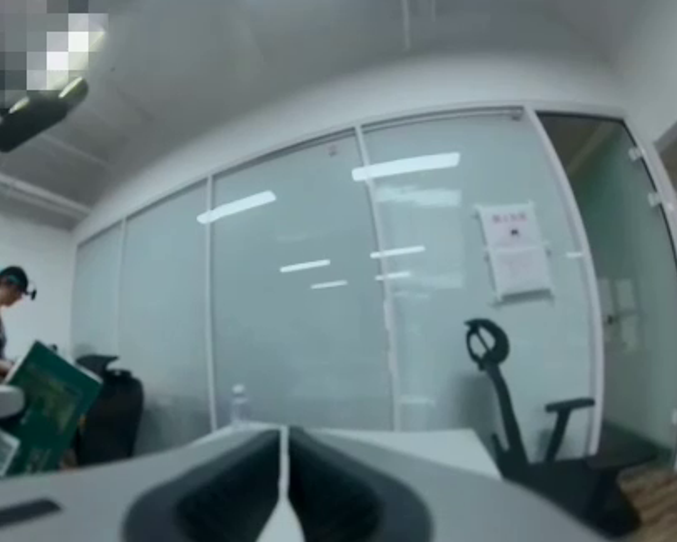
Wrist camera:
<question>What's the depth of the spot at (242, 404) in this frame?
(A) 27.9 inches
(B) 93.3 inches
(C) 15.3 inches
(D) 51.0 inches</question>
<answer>(A)</answer>
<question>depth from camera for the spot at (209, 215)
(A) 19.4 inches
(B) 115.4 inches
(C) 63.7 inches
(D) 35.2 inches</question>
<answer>(C)</answer>
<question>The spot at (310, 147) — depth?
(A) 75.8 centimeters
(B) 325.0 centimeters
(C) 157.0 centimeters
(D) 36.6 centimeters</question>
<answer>(C)</answer>
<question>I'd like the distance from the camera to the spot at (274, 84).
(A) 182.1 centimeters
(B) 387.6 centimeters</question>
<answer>(A)</answer>
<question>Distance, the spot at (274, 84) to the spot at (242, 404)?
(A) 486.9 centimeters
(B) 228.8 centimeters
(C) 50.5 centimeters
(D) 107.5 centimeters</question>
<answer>(B)</answer>
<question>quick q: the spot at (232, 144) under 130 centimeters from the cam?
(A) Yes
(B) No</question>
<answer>(B)</answer>
